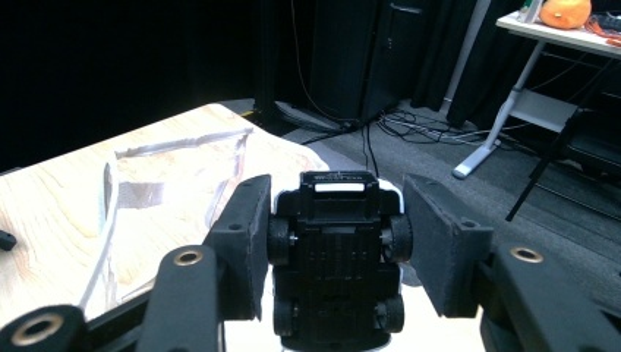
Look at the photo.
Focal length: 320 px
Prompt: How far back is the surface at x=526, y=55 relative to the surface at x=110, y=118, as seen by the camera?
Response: ~0.42 meters

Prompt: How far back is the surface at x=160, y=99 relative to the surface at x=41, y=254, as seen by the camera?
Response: ~0.92 meters

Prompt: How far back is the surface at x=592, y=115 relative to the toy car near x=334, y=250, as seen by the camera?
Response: ~1.16 meters

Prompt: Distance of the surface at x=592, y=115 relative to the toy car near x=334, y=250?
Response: ~1.63 meters

